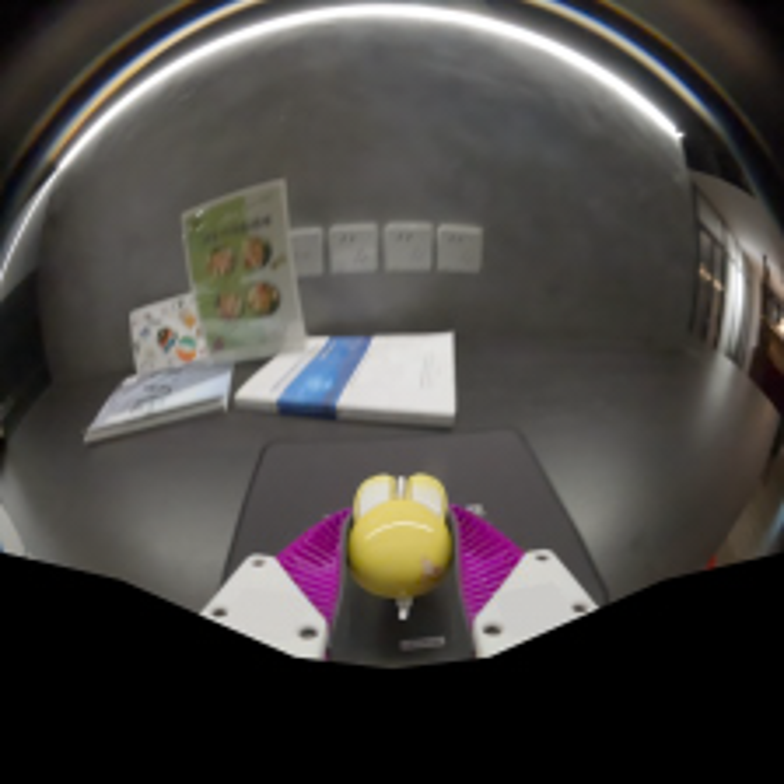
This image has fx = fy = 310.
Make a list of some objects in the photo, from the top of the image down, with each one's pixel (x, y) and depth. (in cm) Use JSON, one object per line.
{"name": "white wall socket", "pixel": [351, 246], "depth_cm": 52.5}
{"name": "white wall socket", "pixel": [306, 246], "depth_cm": 51.4}
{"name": "white wall socket", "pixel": [407, 246], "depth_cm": 53.5}
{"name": "white wall socket", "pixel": [460, 250], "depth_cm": 54.3}
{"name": "green menu sign", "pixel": [243, 281], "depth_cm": 46.5}
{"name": "white patterned card", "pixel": [169, 334], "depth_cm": 51.6}
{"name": "white and blue book", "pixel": [393, 376], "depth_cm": 43.2}
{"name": "white and blue book", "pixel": [190, 390], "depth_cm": 42.7}
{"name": "black mat", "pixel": [295, 484], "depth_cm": 27.8}

